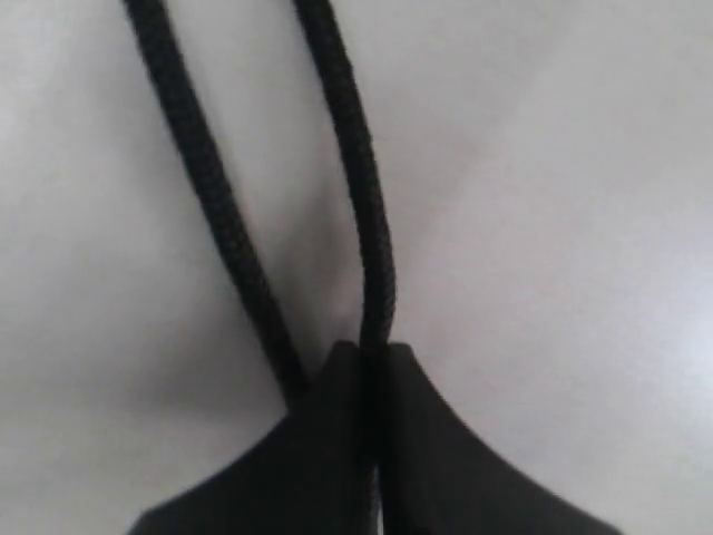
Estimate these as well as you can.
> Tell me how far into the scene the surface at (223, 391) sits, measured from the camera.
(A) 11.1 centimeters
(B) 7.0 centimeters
(A)
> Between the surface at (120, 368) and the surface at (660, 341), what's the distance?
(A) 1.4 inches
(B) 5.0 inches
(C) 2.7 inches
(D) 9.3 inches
(B)
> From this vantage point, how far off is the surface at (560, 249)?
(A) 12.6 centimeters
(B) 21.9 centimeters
(A)
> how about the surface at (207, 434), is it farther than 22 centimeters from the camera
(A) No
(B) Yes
(A)
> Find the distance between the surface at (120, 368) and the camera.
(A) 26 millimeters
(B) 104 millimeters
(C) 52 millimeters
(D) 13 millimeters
(B)
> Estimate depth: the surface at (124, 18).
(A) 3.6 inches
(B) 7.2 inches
(A)
